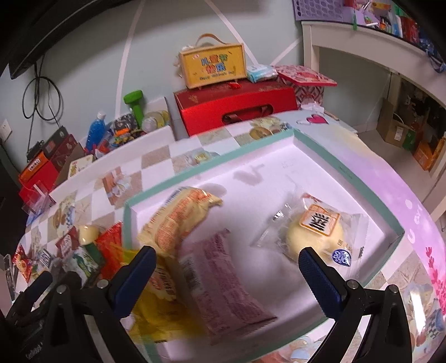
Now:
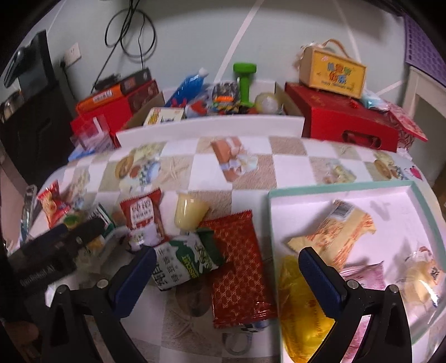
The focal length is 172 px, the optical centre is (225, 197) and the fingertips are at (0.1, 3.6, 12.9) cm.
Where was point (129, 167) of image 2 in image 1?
[60, 217]
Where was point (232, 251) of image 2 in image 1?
[109, 252]
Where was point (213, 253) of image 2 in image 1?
[96, 257]
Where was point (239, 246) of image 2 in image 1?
[112, 248]
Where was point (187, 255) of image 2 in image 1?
[81, 262]
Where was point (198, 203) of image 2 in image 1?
[90, 227]
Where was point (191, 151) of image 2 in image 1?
[91, 191]
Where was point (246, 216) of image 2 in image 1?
[117, 226]
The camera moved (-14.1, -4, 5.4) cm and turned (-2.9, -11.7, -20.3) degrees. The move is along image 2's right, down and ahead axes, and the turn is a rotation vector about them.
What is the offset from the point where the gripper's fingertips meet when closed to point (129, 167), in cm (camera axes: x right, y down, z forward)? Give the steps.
Match in image 1: (60, 217)
Lens distortion: too large to triangulate
Depth ≈ 26.9 cm
Right of the camera ≈ -17.2 cm
Down from the camera ≈ -5.3 cm
From the fingertips = (right, down, depth) - fingertips = (-17.2, -5.3, 26.9) - (0.1, 3.6, 12.9) = (-17.3, -8.9, 14.0) cm
Between the fingers? no
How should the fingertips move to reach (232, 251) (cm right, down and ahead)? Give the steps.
Match in image 1: (109, 252)
Lens distortion: too large to triangulate
Depth ≈ 16.9 cm
Right of the camera ≈ 0.7 cm
Down from the camera ≈ 5.5 cm
From the fingertips = (right, down, depth) - fingertips = (0.7, 5.5, 16.9) - (0.1, 3.6, 12.9) = (0.6, 1.9, 4.0) cm
Between the fingers? no
